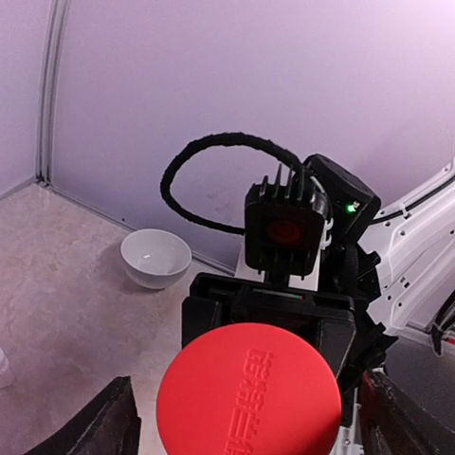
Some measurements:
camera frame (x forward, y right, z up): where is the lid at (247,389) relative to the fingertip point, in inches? (-0.5, 0.0, 0.3)
